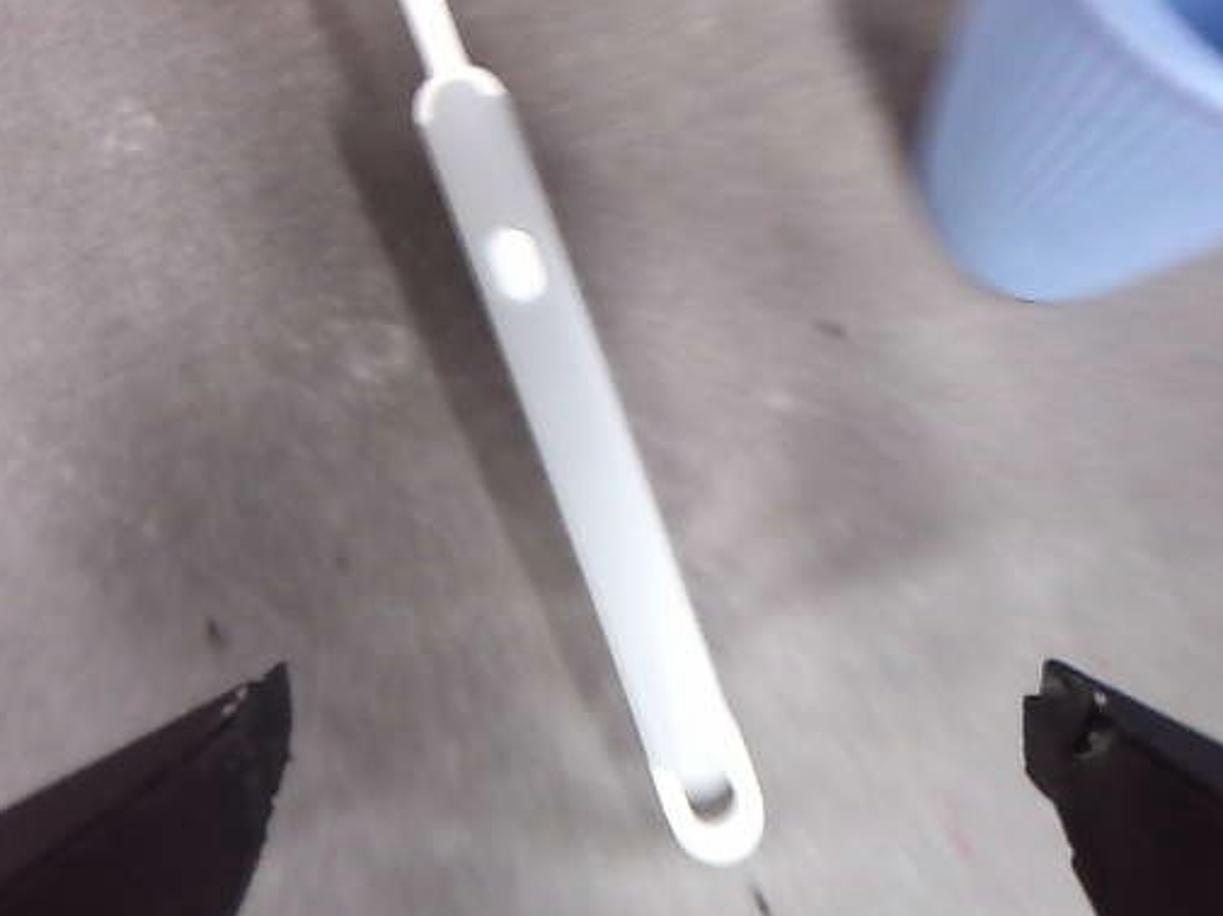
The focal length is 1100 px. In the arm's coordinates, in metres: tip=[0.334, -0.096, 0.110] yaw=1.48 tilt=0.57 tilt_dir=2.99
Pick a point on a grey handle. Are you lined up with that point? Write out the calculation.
Grey handle: at (575, 456)
Where the gripper would land: (649, 709)
Gap right in the image ≈ -0.015 m
Gap up in the image ≈ 0.050 m
Image right, in the arm's axes = (cos(yaw), sin(yaw)) = (cos(1.48), sin(1.48)) = (0.091, 0.996)
Image up, in the arm's axes = (-sin(yaw), cos(yaw)) = (-0.996, 0.091)
Move = gap right * image right + gap up * image up = -0.015 * (0.091, 0.996) + 0.050 * (-0.996, 0.091) = (-0.051, -0.010) m
Target = tip + move = (0.334, -0.096) + (-0.051, -0.010) = (0.283, -0.106) m
Distance to move = sqrt((-0.051)^2 + (-0.010)^2) = 0.052 m
Lined up (within 0.02 m)? 0.052 >= 0.02, so no
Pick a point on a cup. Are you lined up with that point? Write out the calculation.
Cup: at (1156, 95)
Where the gripper would land: (649, 709)
Gap right in the image ≈ 0.069 m
Gap up in the image ≈ 0.082 m
Image right, in the arm's axes = (cos(yaw), sin(yaw)) = (cos(1.48), sin(1.48)) = (0.091, 0.996)
Image up, in the arm's axes = (-sin(yaw), cos(yaw)) = (-0.996, 0.091)
Move = gap right * image right + gap up * image up = 0.069 * (0.091, 0.996) + 0.082 * (-0.996, 0.091) = (-0.075, 0.076) m
Target = tip + move = (0.334, -0.096) + (-0.075, 0.076) = (0.259, -0.020) m
Distance to move = sqrt((-0.075)^2 + 0.076^2) = 0.107 m
Lined up (within 0.02 m)? 0.107 >= 0.02, so no
